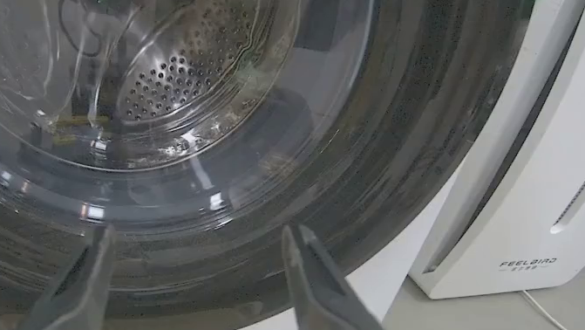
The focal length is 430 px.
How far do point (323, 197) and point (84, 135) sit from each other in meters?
0.202

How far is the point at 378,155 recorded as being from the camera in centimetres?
34.8

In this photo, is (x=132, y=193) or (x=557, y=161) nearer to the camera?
(x=132, y=193)

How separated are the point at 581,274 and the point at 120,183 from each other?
112.4cm

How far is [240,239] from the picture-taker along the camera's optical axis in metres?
0.355

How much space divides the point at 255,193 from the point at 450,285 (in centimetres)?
62.2

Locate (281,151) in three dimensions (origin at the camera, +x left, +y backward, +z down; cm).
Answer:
(1.1, -36.9, -1.1)

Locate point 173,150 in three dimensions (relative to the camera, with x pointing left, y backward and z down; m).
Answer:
(0.104, -0.361, -0.013)

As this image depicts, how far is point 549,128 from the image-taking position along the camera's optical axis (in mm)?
697

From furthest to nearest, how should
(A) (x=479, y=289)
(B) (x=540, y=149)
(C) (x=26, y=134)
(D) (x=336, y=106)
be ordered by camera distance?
(A) (x=479, y=289) > (B) (x=540, y=149) > (D) (x=336, y=106) > (C) (x=26, y=134)

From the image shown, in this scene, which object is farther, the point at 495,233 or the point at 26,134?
the point at 495,233

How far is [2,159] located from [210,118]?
169 mm

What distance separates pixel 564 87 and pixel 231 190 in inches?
21.21

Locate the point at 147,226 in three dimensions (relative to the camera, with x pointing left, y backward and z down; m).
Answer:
(0.121, -0.339, 0.051)

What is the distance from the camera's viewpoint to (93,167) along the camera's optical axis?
0.331 meters

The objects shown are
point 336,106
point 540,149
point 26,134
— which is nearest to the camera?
point 26,134

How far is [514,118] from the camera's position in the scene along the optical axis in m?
0.729

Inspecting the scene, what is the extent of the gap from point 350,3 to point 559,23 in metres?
0.468

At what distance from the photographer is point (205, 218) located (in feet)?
1.167

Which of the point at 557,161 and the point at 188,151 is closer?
the point at 188,151

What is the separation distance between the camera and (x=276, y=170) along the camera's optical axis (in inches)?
14.48

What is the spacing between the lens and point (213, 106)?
14.28 inches

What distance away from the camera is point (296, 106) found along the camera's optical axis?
0.366 metres
